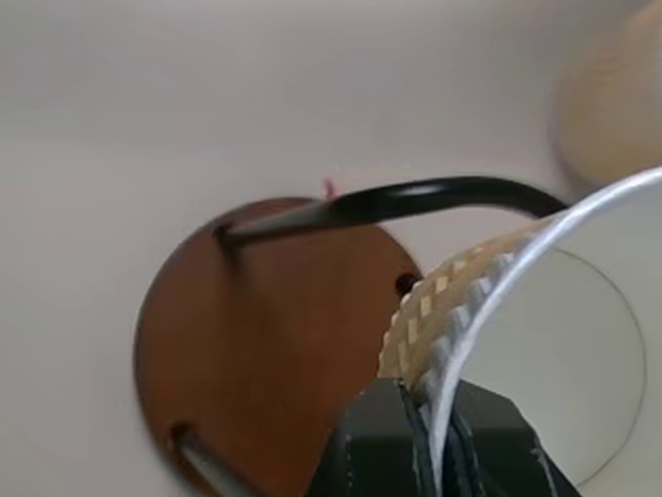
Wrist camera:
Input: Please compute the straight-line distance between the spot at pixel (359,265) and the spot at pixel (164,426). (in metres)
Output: 0.084 m
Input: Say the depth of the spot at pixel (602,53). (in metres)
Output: 0.280 m
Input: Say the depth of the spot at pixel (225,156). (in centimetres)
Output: 27.7 cm
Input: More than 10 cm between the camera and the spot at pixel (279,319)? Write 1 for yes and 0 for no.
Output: 1
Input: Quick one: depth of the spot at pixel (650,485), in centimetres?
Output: 14.5 cm
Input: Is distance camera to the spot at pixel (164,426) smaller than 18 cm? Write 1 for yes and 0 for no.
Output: 0
